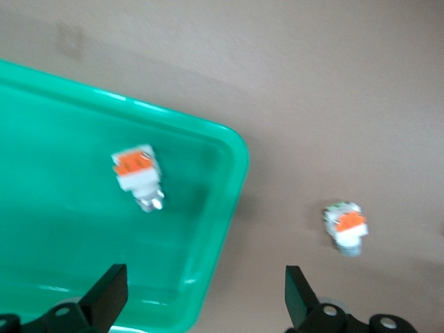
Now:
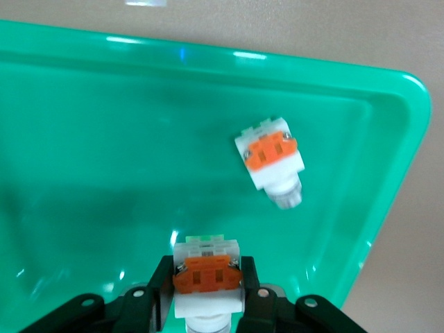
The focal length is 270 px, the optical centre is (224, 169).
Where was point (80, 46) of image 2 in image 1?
[10, 73]
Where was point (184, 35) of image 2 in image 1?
[89, 81]
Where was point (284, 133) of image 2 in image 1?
[145, 153]
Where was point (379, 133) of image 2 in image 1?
[222, 168]
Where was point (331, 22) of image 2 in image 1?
[188, 89]
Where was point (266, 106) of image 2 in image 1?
[143, 136]
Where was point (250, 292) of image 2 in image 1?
on the gripper
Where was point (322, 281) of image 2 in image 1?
[186, 288]
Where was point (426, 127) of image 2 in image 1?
[245, 166]
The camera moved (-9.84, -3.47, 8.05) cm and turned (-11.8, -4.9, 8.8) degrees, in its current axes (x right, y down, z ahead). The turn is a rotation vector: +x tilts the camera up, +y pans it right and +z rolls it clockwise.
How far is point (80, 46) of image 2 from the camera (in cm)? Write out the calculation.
Match in image 1: (10, 73)
Lens distortion: small
Corrected for the turn = (10, 73) rotated by (11.8, 4.9, -8.8) degrees = (13, 48)
Shift in x = 13 - 80 = -67 px
Pixels from centre = 13 - 224 = -211 px
Depth = (focal length × move right - pixels from centre × move ahead) / shift = (270 × (-9.84) - (-211) × 8.05) / (-67) = (-2656.8 - (-1698.55)) / (-67) = -958.25 / (-67) = 14.3 cm
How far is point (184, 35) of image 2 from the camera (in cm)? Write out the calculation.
Match in image 1: (89, 81)
Lens distortion: small
Corrected for the turn = (89, 81) rotated by (11.8, 4.9, -8.8) degrees = (90, 42)
Shift in x = 90 - 184 = -94 px
Pixels from centre = 90 - 224 = -134 px
Depth = (focal length × move right - pixels from centre × move ahead) / shift = (270 × (-9.84) - (-134) × 8.05) / (-94) = (-2656.8 - (-1078.7)) / (-94) = -1578.1 / (-94) = 16.8 cm
